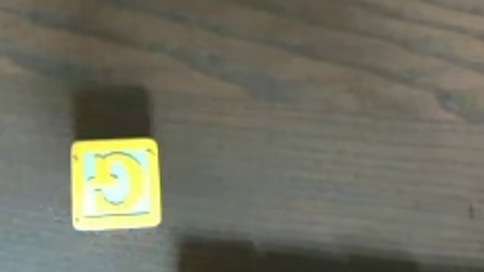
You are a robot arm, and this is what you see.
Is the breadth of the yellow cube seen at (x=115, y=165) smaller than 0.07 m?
Yes.
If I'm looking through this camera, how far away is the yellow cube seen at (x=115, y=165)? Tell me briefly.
The camera sees the yellow cube seen at (x=115, y=165) at a depth of 236 mm.
